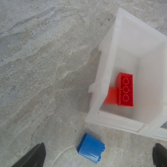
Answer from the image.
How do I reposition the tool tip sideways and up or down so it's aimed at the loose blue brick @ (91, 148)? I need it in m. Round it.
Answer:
Shift 0.01m to the left and 0.09m down.
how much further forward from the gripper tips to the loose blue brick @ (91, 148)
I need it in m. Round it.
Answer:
Approx. 0.06m.
